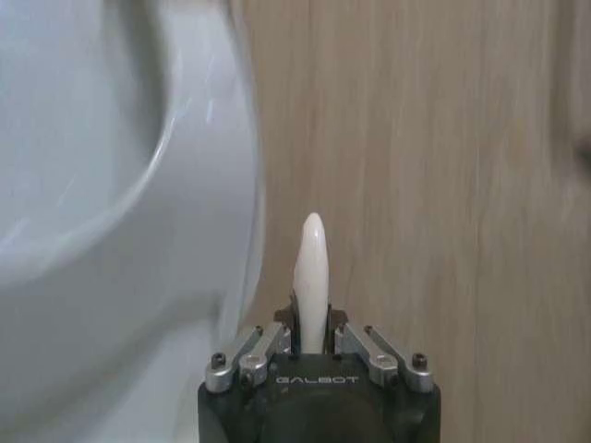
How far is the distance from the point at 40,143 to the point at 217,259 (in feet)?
0.452

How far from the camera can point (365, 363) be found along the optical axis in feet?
0.444

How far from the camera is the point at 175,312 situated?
0.241 metres

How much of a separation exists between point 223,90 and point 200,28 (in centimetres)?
4.2

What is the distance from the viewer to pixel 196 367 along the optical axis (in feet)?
0.864

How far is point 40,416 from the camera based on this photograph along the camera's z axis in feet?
0.594

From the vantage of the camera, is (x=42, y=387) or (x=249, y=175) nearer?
(x=42, y=387)

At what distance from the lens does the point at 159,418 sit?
0.776 feet

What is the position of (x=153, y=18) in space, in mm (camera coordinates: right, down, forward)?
(-111, -118, 228)

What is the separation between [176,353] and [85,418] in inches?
2.59

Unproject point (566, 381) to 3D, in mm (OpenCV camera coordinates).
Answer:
(396, 174, 439)

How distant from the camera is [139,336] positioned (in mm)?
221

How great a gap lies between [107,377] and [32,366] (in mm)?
48

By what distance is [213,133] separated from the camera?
9.72 inches

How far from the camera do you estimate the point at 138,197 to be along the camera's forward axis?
20.1 cm

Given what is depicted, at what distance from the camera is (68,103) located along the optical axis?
0.222 metres

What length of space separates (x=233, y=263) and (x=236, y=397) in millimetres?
162

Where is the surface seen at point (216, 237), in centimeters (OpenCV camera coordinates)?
(-7.0, 0.8, 25.7)

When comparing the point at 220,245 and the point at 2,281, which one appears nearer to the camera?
the point at 2,281

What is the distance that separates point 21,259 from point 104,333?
64 mm
